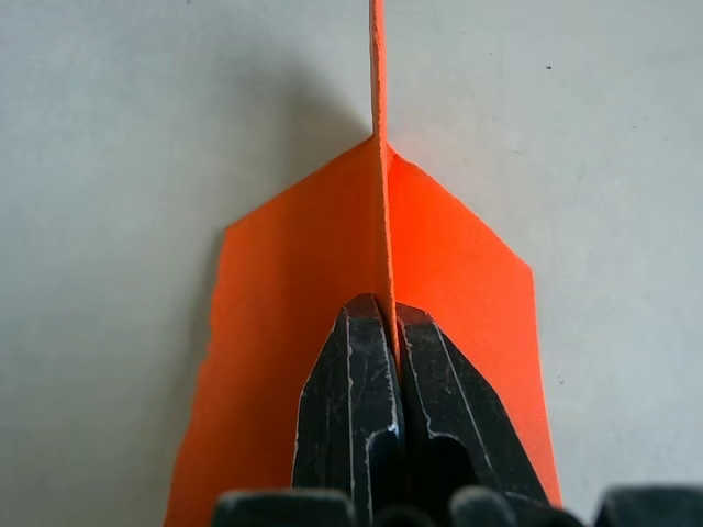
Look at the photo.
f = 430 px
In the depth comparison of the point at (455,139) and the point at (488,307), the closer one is the point at (488,307).
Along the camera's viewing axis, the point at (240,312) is 0.102 m out.
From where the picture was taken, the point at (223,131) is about 0.129 m away.
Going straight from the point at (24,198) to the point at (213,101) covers 0.059 m.
